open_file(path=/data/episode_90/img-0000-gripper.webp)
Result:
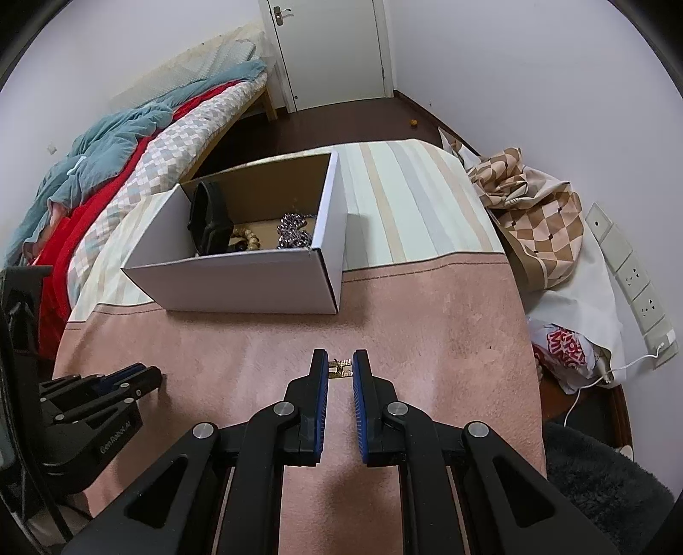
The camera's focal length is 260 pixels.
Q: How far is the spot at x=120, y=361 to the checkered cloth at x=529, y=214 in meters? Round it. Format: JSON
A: {"result_m": 0.84}
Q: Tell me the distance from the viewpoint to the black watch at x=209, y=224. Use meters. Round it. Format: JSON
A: {"result_m": 0.22}
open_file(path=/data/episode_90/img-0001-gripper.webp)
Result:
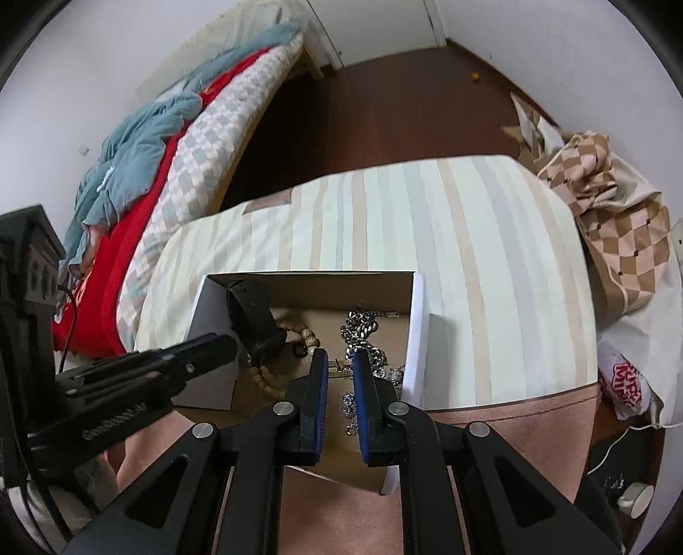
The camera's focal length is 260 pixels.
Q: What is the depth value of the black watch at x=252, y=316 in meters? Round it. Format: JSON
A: {"result_m": 0.19}
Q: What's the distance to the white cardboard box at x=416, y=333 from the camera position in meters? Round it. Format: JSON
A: {"result_m": 0.13}
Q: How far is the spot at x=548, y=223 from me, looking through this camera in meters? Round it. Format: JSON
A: {"result_m": 0.17}
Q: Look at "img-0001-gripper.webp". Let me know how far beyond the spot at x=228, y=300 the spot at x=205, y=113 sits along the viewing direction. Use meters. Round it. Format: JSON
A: {"result_m": 0.43}
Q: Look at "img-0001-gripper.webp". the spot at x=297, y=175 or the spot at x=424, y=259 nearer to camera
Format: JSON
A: {"result": "spot at x=424, y=259"}
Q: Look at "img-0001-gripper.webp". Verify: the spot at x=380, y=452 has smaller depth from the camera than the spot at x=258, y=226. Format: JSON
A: {"result": true}
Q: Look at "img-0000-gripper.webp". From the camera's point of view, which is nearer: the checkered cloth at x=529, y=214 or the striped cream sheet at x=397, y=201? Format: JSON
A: {"result": "striped cream sheet"}
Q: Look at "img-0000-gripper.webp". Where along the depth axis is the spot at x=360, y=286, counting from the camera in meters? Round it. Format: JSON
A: {"result_m": 0.21}
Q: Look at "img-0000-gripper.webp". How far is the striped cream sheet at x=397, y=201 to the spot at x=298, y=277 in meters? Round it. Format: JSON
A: {"result_m": 0.16}
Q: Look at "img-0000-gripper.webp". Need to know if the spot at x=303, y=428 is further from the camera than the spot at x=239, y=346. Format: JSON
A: {"result": false}
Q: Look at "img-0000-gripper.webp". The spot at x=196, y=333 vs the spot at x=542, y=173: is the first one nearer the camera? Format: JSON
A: {"result": true}
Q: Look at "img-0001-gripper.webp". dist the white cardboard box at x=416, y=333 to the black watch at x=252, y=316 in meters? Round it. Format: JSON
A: {"result_m": 0.12}
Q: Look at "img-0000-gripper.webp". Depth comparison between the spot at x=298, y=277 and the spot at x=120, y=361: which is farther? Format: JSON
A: {"result": "spot at x=120, y=361"}
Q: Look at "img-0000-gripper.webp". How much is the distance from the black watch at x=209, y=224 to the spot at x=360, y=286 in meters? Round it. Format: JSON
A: {"result_m": 0.15}
